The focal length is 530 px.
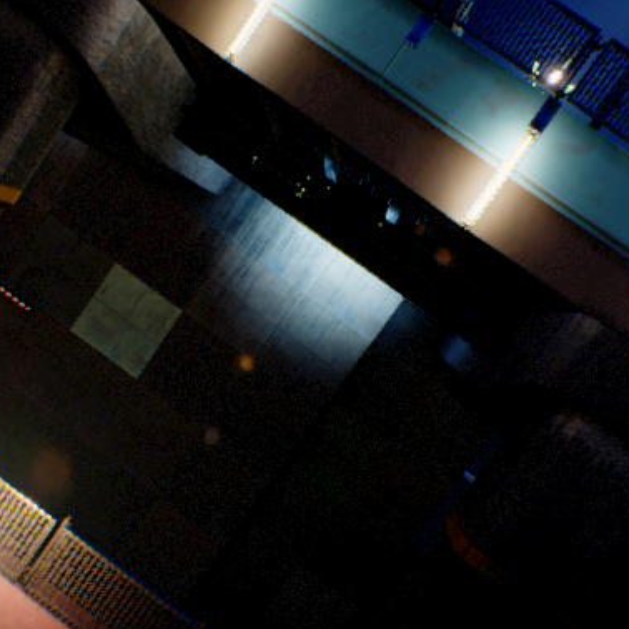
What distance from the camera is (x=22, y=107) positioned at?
372 inches

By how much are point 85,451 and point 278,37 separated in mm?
16223

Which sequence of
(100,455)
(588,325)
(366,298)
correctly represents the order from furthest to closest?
(100,455) > (366,298) > (588,325)

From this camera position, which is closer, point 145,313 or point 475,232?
point 475,232

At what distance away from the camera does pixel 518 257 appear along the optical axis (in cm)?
907

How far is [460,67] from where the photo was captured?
9.01 metres

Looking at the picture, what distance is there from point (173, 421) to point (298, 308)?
6.09 metres

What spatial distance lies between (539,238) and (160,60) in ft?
27.0

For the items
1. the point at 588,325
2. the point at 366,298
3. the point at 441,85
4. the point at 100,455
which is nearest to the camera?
the point at 588,325

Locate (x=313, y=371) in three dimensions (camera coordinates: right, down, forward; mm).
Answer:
(15, 1975, 18547)

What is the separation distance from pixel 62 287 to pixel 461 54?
16.0 metres

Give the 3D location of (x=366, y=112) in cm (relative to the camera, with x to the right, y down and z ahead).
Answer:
(94, -354, 927)

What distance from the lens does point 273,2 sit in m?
9.32

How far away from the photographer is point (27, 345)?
1979cm

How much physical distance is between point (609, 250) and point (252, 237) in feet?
39.9

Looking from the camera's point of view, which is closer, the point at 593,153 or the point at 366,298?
the point at 593,153

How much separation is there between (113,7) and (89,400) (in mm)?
14162

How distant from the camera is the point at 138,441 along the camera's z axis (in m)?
19.5

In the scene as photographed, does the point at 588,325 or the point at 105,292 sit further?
the point at 105,292

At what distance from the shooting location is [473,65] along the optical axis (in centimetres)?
898

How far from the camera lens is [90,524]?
65.0 ft

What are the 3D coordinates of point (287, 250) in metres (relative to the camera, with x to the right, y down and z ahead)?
(-0.90, -2.24, 18.46)

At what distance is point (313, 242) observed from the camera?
18335mm
